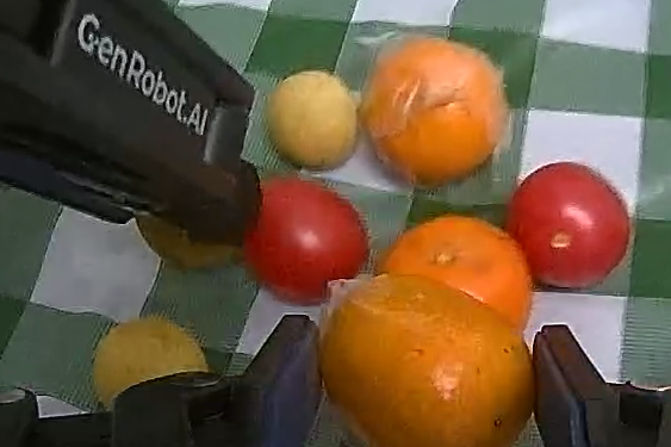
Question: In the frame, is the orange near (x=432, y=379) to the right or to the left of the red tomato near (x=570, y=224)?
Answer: Left

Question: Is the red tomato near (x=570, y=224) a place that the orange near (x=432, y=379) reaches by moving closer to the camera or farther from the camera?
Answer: Farther

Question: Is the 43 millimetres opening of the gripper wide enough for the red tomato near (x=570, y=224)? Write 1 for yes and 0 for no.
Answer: 1

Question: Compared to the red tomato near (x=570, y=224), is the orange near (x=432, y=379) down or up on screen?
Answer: Down

